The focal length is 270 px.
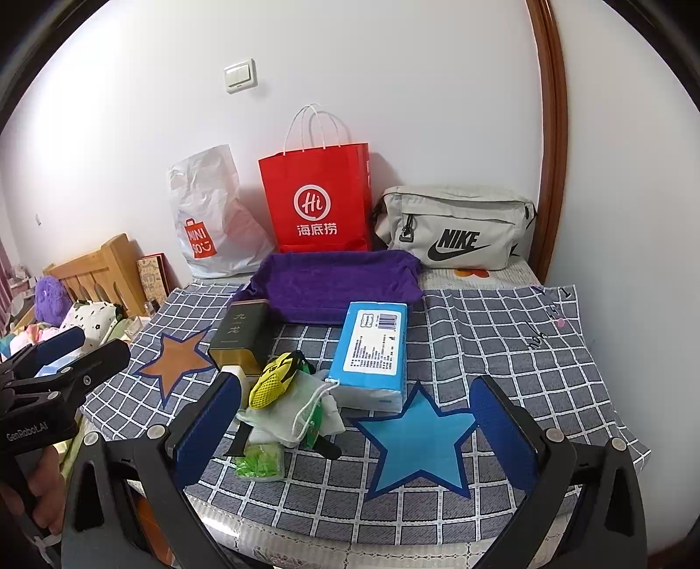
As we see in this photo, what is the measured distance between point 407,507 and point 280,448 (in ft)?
0.517

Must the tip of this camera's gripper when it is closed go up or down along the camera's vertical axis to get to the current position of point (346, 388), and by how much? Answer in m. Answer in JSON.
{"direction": "down", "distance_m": 0.070}

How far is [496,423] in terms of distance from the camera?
82mm

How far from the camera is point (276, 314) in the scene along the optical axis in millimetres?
460

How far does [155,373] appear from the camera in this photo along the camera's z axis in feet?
1.265

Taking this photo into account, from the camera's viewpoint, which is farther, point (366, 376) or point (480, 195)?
point (480, 195)

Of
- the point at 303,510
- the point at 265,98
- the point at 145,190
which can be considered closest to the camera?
the point at 303,510

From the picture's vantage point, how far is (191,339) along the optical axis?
17.90 inches

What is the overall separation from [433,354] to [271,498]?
0.986 feet

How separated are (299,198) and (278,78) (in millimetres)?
343

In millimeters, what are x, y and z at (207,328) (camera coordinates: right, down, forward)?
(-299, 62, 482)

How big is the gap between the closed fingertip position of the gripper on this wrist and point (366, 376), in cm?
18.4

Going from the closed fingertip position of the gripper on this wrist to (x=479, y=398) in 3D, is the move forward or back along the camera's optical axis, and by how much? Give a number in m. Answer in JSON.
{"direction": "back", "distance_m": 0.032}

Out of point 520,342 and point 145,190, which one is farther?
point 145,190

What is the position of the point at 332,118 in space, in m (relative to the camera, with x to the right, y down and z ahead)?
(-0.056, -0.434, 0.549)

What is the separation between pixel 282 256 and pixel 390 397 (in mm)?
447

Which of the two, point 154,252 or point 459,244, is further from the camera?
point 154,252

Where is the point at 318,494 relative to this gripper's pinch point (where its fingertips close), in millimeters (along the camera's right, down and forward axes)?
(-42, 180, 108)

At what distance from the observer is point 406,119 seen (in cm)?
53.3

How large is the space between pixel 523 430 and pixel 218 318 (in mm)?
552

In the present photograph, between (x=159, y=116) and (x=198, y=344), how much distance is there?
0.736 metres

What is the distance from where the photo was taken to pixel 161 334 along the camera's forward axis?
46.7 centimetres

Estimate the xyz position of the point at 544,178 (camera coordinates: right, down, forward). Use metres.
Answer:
(0.504, -0.318, 0.538)

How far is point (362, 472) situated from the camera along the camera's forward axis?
0.843 ft

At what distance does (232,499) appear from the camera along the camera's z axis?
222 mm

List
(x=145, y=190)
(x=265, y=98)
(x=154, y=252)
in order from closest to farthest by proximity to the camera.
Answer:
(x=265, y=98)
(x=145, y=190)
(x=154, y=252)

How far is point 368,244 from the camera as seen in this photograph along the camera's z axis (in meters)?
0.619
